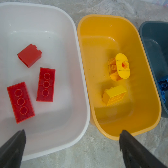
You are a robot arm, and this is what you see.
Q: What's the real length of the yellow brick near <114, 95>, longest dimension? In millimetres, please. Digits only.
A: 58
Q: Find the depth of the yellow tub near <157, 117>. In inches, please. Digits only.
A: 8.7
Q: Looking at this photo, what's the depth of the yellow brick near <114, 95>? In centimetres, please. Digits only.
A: 23.6
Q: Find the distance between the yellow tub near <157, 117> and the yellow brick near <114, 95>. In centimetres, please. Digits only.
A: 9.3
